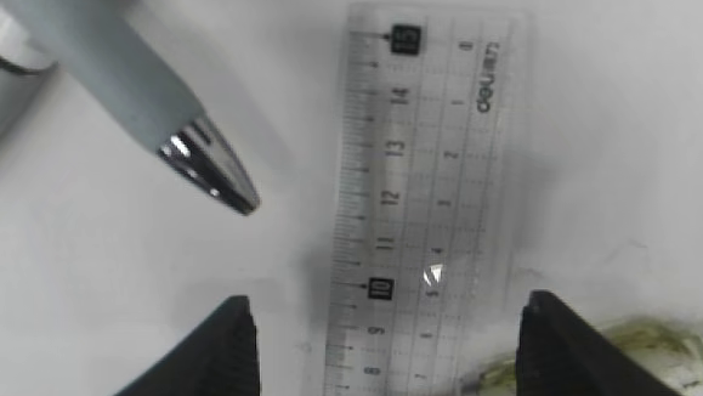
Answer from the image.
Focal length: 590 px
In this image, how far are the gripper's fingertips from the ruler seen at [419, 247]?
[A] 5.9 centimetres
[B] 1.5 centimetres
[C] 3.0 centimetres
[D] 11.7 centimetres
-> [B]
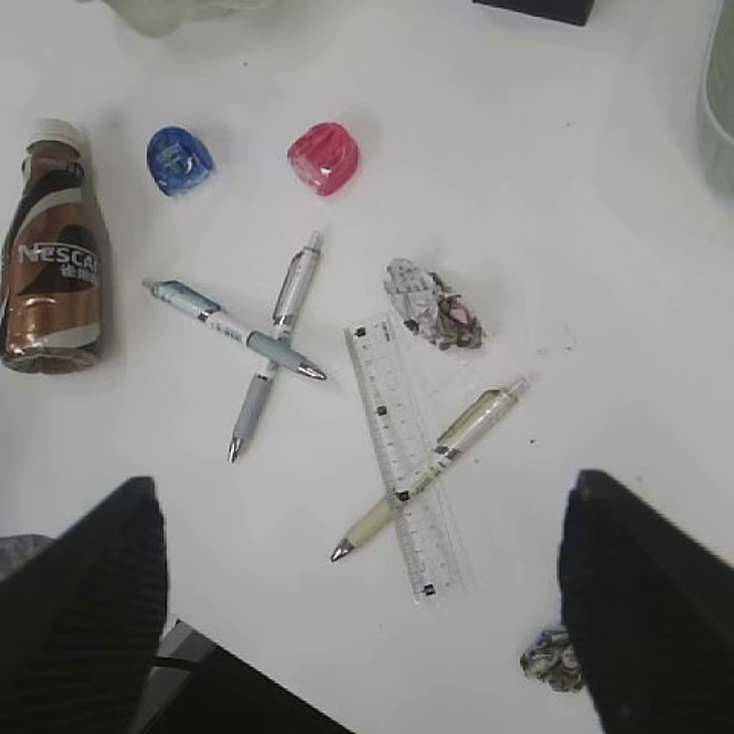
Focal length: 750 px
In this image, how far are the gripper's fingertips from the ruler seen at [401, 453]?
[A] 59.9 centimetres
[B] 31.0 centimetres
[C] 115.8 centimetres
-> [B]
